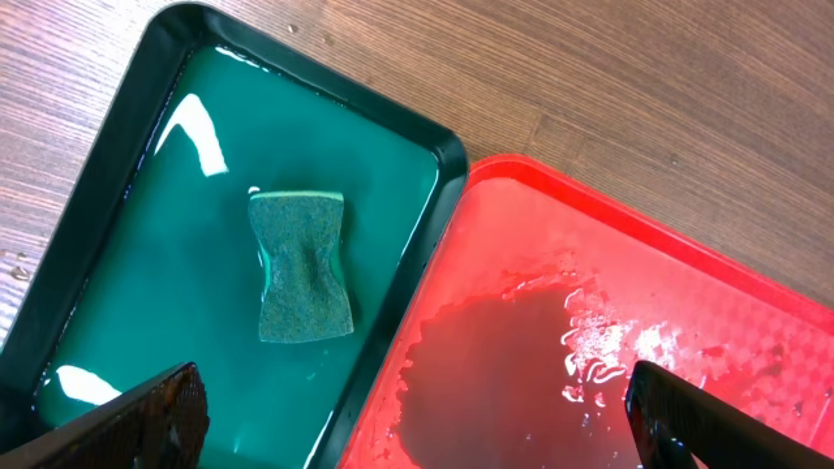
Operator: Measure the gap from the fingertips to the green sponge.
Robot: I estimate 16.9 centimetres.
